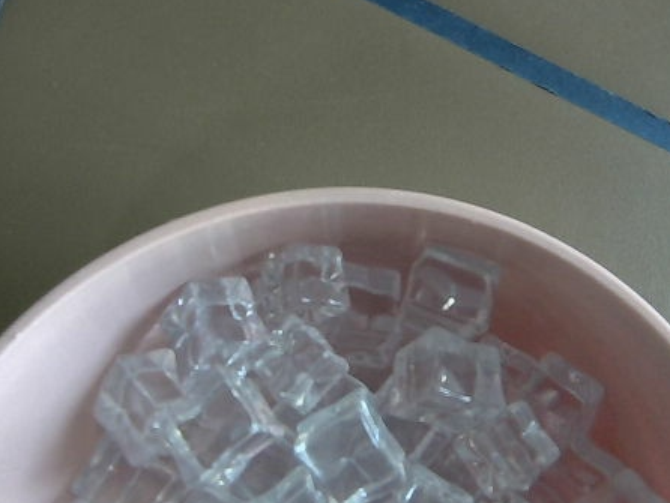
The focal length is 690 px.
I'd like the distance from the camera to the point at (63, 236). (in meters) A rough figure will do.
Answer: 0.25
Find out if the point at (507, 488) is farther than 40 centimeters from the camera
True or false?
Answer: False
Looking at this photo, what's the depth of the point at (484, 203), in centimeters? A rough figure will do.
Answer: 25
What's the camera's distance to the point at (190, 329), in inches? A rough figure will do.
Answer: 8
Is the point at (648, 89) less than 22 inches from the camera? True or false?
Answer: True
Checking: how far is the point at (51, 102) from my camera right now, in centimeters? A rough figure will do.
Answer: 25
